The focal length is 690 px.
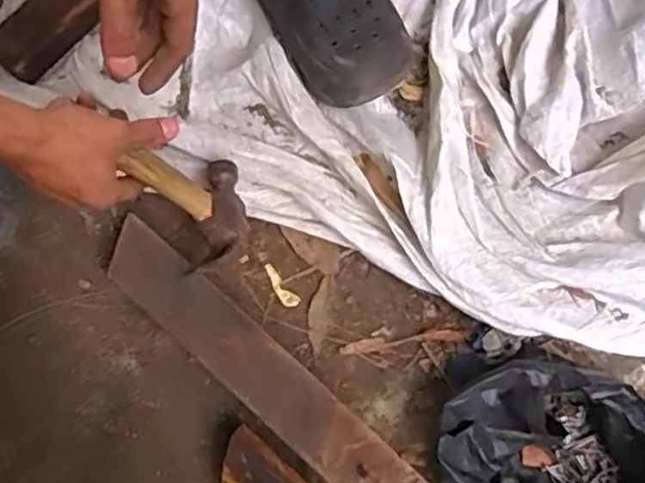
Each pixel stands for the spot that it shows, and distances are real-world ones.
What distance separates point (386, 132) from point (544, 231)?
17.9 cm

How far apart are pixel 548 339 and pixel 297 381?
240 millimetres

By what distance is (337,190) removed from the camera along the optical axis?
69.4 centimetres

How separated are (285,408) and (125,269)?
19.6 centimetres

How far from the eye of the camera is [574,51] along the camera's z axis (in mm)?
673

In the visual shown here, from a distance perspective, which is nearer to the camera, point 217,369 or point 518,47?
point 217,369

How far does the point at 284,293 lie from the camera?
26.92 inches

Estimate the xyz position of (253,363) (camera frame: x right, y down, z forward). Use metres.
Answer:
(-0.063, 0.107, 0.617)

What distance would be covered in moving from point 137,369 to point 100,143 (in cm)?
26.7

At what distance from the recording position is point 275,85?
0.705 meters

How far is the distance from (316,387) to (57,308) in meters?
0.275

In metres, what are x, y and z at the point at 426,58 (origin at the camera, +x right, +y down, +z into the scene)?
(0.109, -0.193, 0.724)

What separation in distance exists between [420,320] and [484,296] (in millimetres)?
72

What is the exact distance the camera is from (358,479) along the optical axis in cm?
58.8

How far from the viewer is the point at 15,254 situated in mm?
693

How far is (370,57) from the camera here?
0.648 meters

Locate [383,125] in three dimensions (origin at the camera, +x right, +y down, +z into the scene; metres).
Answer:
(0.062, -0.119, 0.704)

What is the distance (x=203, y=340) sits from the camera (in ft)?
2.043

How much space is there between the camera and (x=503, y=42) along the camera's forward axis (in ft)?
2.339

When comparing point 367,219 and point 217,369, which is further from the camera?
point 367,219
